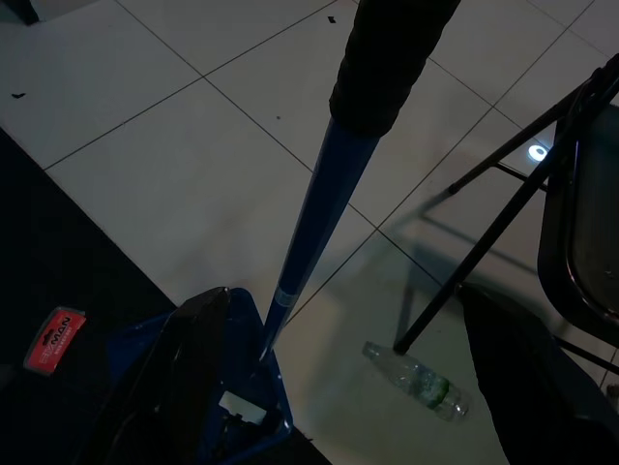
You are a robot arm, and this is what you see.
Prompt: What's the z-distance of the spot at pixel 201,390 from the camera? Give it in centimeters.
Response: 8.5 centimeters

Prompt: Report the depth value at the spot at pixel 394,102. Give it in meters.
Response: 0.065 meters

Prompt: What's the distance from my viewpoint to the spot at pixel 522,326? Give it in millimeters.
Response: 80 millimeters

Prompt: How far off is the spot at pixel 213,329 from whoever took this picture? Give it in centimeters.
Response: 9.5 centimeters

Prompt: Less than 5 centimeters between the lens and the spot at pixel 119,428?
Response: No

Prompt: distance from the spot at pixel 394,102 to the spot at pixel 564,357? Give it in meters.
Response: 0.056 meters

